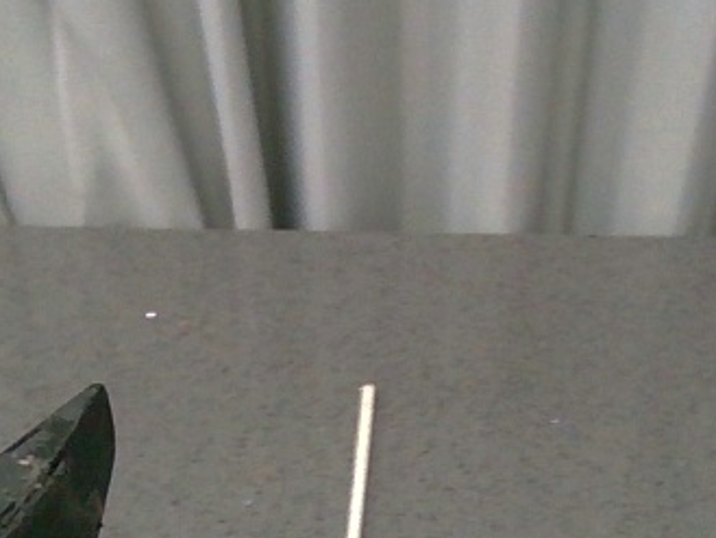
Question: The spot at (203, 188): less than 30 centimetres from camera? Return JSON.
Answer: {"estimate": false}

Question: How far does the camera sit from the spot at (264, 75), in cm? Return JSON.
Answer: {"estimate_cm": 64.9}

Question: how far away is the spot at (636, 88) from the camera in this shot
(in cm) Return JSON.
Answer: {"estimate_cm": 63.3}

